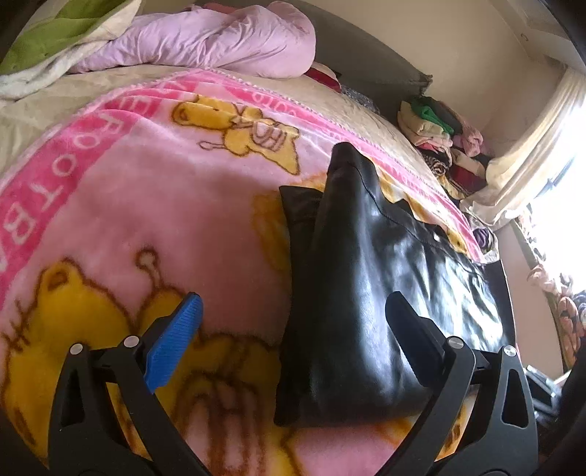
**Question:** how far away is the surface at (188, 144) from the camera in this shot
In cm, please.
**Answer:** Around 22.4 cm

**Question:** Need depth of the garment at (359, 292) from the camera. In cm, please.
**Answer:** Around 13.1 cm

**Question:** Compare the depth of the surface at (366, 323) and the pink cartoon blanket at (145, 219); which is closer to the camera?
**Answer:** The surface at (366, 323)

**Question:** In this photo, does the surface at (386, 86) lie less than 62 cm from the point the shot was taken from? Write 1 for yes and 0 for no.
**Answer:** 0

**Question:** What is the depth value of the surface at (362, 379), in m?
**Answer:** Around 0.102 m

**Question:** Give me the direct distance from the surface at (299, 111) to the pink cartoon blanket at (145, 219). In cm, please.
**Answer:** Around 44.7 cm

